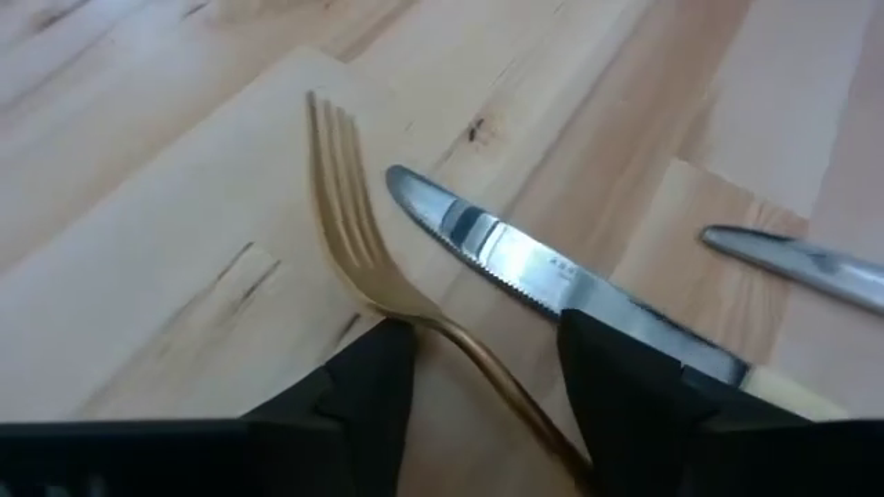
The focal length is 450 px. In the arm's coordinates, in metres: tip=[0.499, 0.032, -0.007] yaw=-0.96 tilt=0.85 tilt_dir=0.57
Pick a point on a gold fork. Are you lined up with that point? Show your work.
Gold fork: pixel (362, 262)
Spot straight below the gripper: (487, 330)
Gap right in the picture ≈ -0.030 m
Gap up in the picture ≈ 0.011 m
Picture right, in the arm's axes = (cos(yaw), sin(yaw)) = (cos(-0.96), sin(-0.96)) = (0.574, -0.819)
Picture up, in the arm's axes = (-sin(yaw), cos(yaw)) = (0.819, 0.574)
Move = gap right × picture right + gap up × picture up = -0.030 × (0.574, -0.819) + 0.011 × (0.819, 0.574) = (-0.008, 0.031) m
Target = tip + move = (0.499, 0.032) + (-0.008, 0.031) = (0.491, 0.063) m
Length of the move = √((-0.008)² + 0.031²) = 0.032 m
Lined up (within 0.02 m)? 0.032 ≥ 0.02, so no
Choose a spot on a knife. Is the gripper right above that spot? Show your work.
Knife: pixel (532, 269)
Spot straight below the gripper: (487, 330)
Gap right in the picture ≈ 0.009 m
Gap up in the picture ≈ 0.010 m
Picture right, in the arm's axes = (cos(yaw), sin(yaw)) = (cos(-0.96), sin(-0.96)) = (0.574, -0.819)
Picture up, in the arm's axes = (-sin(yaw), cos(yaw)) = (0.819, 0.574)
Move = gap right × picture right + gap up × picture up = 0.009 × (0.574, -0.819) + 0.010 × (0.819, 0.574) = (0.013, -0.002) m
Target = tip + move = (0.499, 0.032) + (0.013, -0.002) = (0.512, 0.030) m
Length of the move = √(0.013² + (-0.002)²) = 0.013 m
Lined up (within 0.02 m)? 0.013 < 0.02, so yes
